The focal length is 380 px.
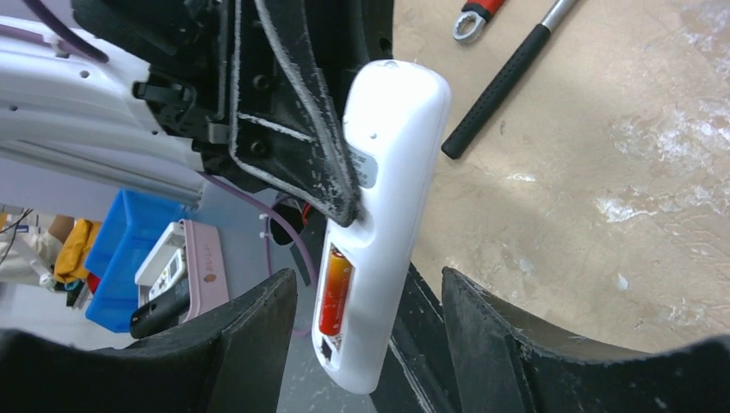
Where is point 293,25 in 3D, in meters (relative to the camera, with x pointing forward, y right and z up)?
(0.146, -0.031, 0.073)

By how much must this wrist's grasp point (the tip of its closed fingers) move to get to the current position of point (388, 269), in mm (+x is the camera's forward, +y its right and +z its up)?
(-8, 8, 4)

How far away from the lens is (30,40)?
0.26m

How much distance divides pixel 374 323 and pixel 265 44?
12.7cm

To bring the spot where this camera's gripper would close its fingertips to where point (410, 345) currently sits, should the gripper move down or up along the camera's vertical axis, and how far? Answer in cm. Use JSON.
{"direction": "down", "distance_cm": 9.1}

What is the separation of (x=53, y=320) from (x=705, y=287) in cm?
299.2

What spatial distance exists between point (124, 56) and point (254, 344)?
0.28 m

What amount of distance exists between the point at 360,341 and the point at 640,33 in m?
0.28

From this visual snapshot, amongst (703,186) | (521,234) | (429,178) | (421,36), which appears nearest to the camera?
(429,178)

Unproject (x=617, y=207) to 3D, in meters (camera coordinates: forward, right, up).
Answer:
(0.244, 0.162, 0.003)

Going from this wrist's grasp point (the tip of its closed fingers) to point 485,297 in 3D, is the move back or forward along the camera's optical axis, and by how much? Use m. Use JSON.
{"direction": "back", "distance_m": 0.040}

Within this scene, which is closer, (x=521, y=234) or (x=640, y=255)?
(x=640, y=255)

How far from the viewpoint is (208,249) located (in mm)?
590

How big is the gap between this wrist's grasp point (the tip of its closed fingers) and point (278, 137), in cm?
7.7

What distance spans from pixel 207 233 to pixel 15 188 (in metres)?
0.40

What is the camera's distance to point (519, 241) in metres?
0.28

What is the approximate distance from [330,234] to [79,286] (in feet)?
4.50

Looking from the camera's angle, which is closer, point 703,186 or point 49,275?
point 703,186

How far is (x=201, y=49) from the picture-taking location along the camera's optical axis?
0.23 metres

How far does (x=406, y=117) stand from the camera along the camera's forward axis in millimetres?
118

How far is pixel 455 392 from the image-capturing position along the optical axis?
28.8 cm

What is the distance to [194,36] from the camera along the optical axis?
0.22 meters

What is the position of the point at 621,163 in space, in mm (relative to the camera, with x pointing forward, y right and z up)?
(248, 168, 33)

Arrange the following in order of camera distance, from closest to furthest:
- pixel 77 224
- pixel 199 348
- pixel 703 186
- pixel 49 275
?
1. pixel 199 348
2. pixel 703 186
3. pixel 77 224
4. pixel 49 275

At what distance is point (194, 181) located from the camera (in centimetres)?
72.0

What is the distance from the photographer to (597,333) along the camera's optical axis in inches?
9.22

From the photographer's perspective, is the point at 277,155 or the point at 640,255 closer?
the point at 277,155
